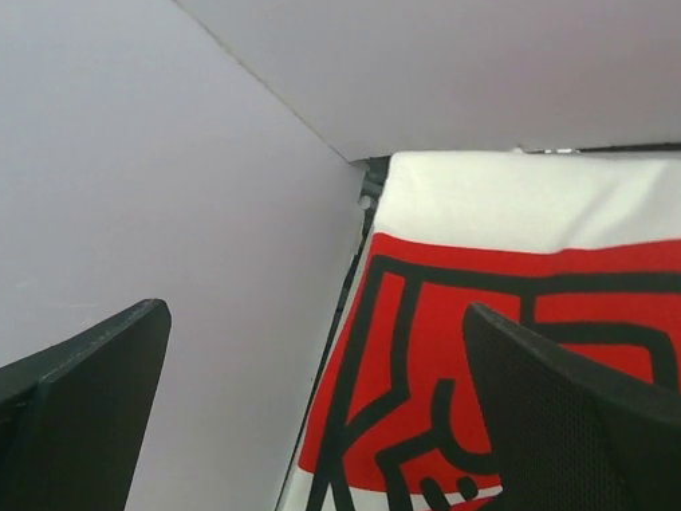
(1) does pixel [12, 431] sit closer to the lens than pixel [113, 141] does
Solution: yes
(2) Estimate the camera's range to pixel [543, 223]. Report lengths in inches.
Solution: Close to 9.3 inches.
(3) Which is at less depth: pixel [229, 89] or pixel [133, 227]?
Solution: Pixel [133, 227] is in front.
(4) How far back from the lens is pixel [75, 293], in inches?
Solution: 9.3 inches or so.
(5) What's the z-distance of pixel [39, 215] from the camera, in inches?
Solution: Approximately 8.7 inches.
